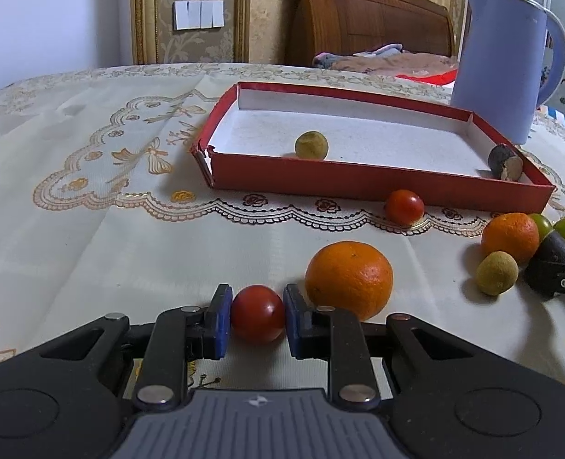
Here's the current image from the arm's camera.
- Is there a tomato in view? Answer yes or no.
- Yes.
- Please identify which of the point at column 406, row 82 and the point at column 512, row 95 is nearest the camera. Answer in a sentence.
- From the camera's viewpoint, the closer of the point at column 406, row 82 and the point at column 512, row 95 is the point at column 512, row 95.
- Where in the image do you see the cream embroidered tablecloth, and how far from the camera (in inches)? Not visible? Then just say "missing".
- column 54, row 236, 7.7 in
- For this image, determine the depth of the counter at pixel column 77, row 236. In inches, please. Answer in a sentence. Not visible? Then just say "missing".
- The distance from the camera to the counter at pixel column 77, row 236 comes out to 7.8 in.
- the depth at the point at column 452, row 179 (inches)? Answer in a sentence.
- The estimated depth of the point at column 452, row 179 from the camera is 9.6 in.
